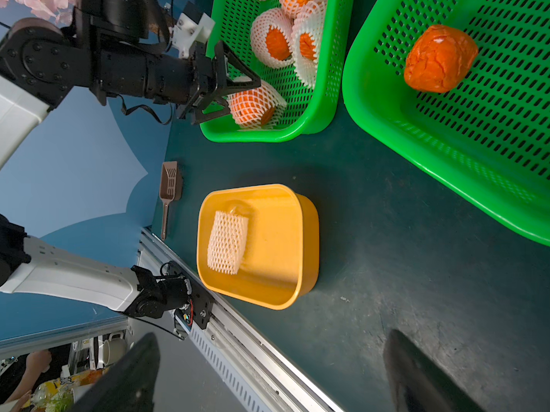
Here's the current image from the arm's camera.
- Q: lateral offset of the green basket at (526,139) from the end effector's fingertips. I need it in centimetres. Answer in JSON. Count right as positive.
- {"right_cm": 24.7}
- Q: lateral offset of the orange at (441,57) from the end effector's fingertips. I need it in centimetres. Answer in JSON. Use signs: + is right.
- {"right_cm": 16.7}
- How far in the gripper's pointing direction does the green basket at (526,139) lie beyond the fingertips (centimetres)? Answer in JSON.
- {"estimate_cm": 18.6}
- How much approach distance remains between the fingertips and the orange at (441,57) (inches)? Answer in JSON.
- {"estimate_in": 8.7}
